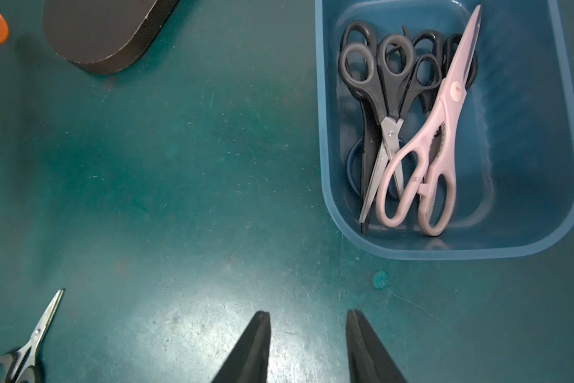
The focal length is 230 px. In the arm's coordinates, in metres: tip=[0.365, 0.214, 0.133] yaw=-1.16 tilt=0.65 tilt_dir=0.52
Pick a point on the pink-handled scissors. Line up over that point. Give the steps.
Pink-handled scissors: pixel (447, 110)
Where the gripper would land: (311, 284)
Gap right in the picture: about 0.116 m
Gap up in the picture: about 0.140 m
Picture right, in the arm's axes = (cos(yaw), sin(yaw)) = (cos(-1.16), sin(-1.16)) = (0.399, -0.917)
Picture up, in the arm's axes = (-sin(yaw), cos(yaw)) = (0.917, 0.399)
Move = gap right * picture right + gap up * picture up = 0.116 * (0.399, -0.917) + 0.140 * (0.917, 0.399) = (0.175, -0.051) m
New position = tip + move = (0.365, 0.214) + (0.175, -0.051) = (0.540, 0.163) m
Distance to move = sqrt(0.175^2 + (-0.051)^2) = 0.182 m
Lined up already (within 0.02 m)? 0.182 >= 0.02, so no
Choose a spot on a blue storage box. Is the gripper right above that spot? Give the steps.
Blue storage box: pixel (518, 149)
Where the gripper would land: (311, 284)
Gap right in the picture: about 0.166 m
Gap up in the picture: about 0.106 m
Picture right, in the arm's axes = (cos(yaw), sin(yaw)) = (cos(-1.16), sin(-1.16)) = (0.399, -0.917)
Picture up, in the arm's axes = (-sin(yaw), cos(yaw)) = (0.917, 0.399)
Move = gap right * picture right + gap up * picture up = 0.166 * (0.399, -0.917) + 0.106 * (0.917, 0.399) = (0.163, -0.110) m
New position = tip + move = (0.365, 0.214) + (0.163, -0.110) = (0.528, 0.104) m
Distance to move = sqrt(0.163^2 + (-0.110)^2) = 0.197 m
Lined up (within 0.02 m)? 0.197 >= 0.02, so no
